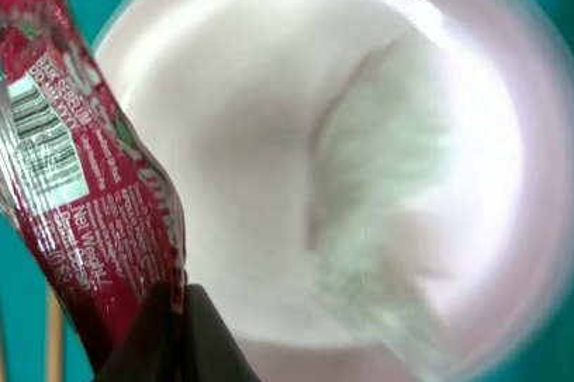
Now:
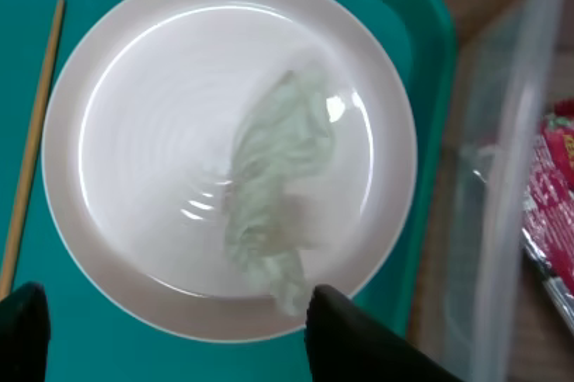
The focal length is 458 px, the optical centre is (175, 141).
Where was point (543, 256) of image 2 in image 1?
out of view
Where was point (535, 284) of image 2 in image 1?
out of view
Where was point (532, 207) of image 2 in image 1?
out of view
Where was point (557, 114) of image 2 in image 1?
out of view
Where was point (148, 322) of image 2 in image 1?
out of view
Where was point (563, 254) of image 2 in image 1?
out of view
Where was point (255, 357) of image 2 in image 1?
out of view
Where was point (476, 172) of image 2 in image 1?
out of view
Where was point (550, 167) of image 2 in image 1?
out of view
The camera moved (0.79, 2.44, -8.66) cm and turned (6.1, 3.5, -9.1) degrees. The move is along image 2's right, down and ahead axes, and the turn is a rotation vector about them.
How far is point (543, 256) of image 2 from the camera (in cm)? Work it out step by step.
Same point in image 1: out of view, so can't triangulate
Estimated depth ≈ 18.9 cm
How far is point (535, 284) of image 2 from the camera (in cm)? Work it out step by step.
Same point in image 1: out of view, so can't triangulate
Estimated depth ≈ 20.6 cm
